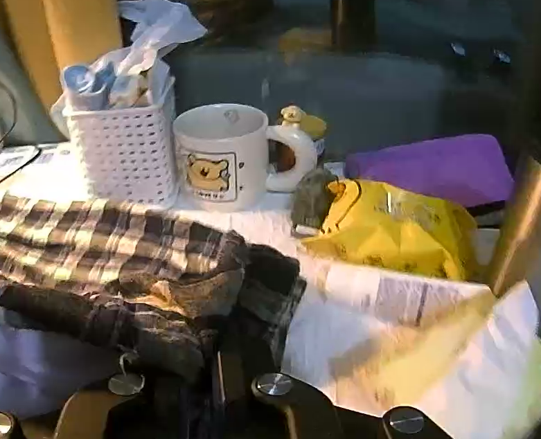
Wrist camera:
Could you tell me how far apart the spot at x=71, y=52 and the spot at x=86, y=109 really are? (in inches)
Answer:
approximately 4.0 in
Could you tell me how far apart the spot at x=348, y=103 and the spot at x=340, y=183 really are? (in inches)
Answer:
approximately 9.0 in
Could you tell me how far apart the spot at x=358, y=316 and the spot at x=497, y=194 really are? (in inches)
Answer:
approximately 8.9 in
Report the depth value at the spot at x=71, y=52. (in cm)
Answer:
approximately 40.5 cm
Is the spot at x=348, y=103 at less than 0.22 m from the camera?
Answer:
no
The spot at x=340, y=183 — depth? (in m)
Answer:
approximately 0.367 m
